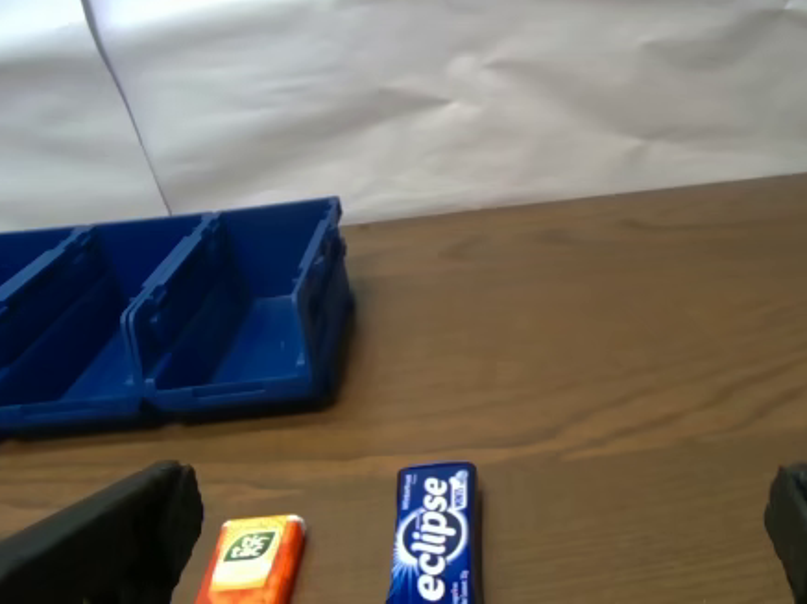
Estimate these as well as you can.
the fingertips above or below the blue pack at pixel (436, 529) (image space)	above
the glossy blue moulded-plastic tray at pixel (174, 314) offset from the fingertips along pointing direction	9.6 in
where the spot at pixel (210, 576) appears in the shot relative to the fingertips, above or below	below
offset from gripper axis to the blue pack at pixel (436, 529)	left 1.1 in, then down 5.9 in
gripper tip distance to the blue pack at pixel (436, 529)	7.4 in
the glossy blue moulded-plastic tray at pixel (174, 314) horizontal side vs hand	left
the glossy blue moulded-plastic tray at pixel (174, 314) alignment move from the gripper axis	left 8.0 in, then down 4.9 in
